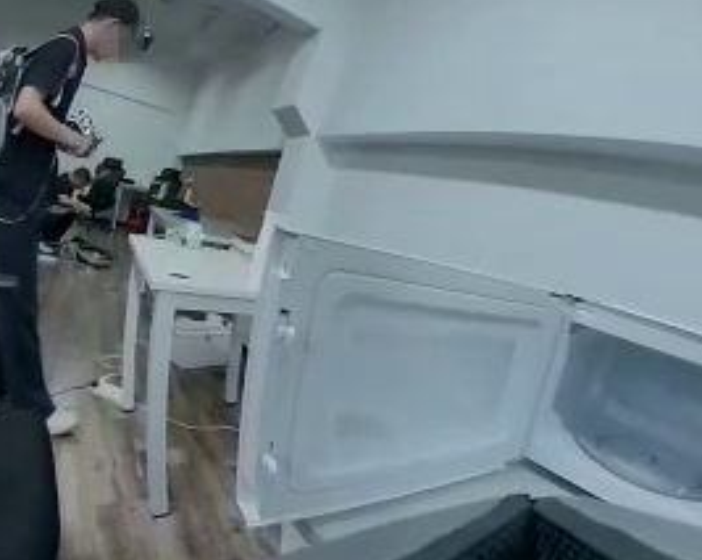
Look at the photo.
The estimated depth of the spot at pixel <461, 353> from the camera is 398 millimetres.
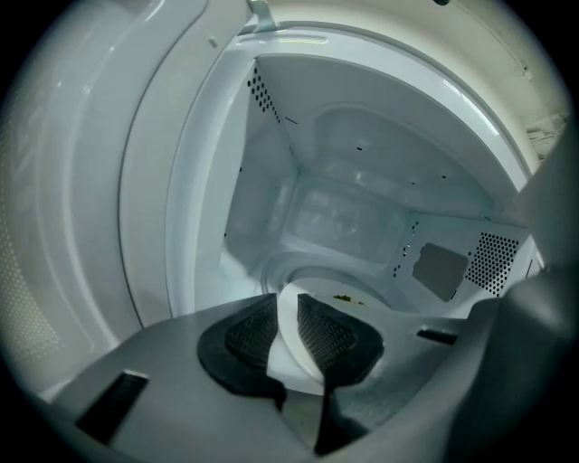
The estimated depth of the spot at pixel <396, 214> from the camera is 276 millimetres.
